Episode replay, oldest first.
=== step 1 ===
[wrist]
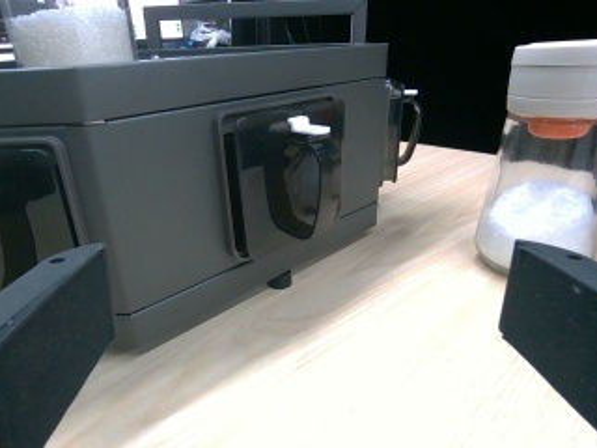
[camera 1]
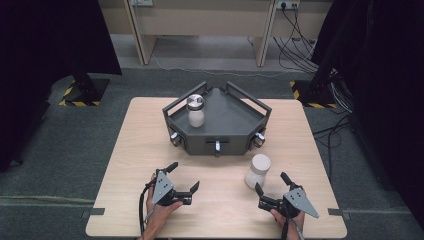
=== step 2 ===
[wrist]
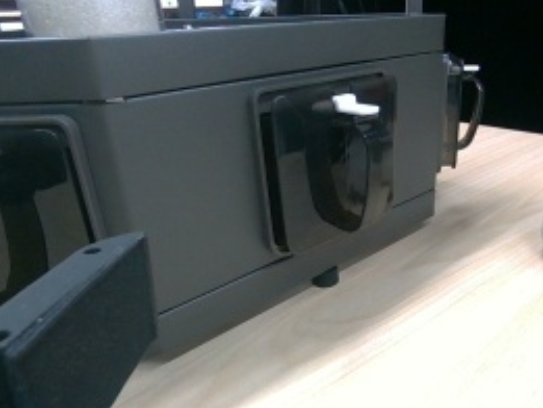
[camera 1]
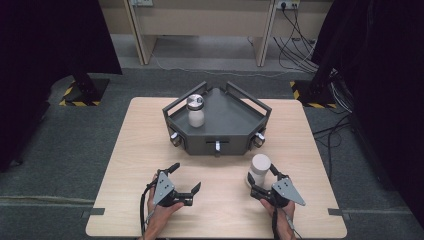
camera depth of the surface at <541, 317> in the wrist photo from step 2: 20 cm
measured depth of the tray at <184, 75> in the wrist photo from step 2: 17 cm
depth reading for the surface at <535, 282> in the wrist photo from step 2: 23 cm
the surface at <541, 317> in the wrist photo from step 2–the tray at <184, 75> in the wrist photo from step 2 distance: 19 cm
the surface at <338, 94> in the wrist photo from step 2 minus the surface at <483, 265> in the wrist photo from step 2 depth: -5 cm
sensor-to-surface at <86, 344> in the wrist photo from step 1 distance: 8 cm
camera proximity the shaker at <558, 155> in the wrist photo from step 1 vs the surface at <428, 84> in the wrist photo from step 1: The shaker at <558, 155> in the wrist photo from step 1
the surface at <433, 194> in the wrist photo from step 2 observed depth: 29 cm
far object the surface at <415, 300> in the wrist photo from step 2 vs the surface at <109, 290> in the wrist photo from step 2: The surface at <415, 300> in the wrist photo from step 2
